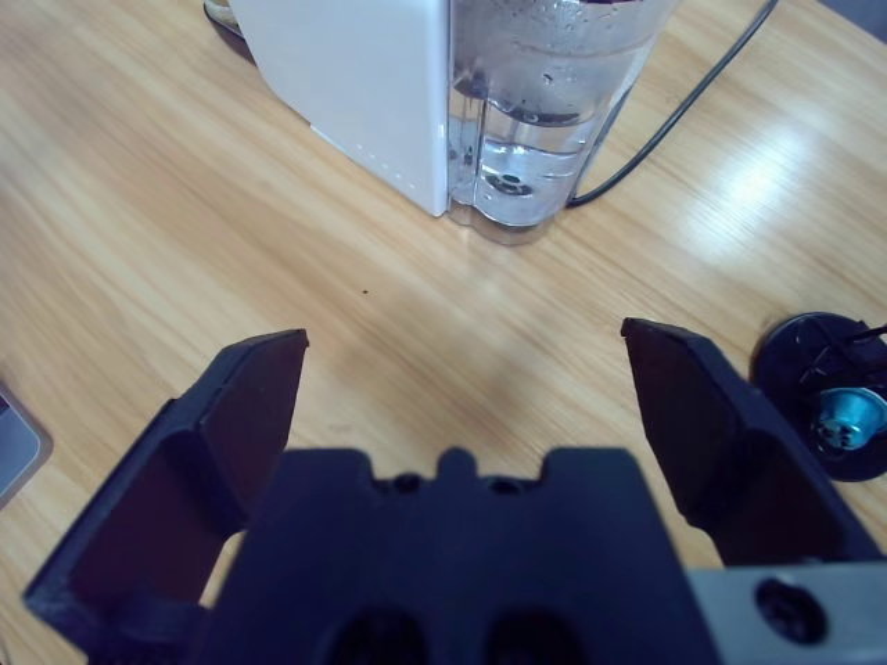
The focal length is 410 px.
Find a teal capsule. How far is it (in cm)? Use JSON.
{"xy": [841, 417], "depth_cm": 22.8}
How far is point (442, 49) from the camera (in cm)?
17.2
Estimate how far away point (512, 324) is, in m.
0.274
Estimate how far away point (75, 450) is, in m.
0.246
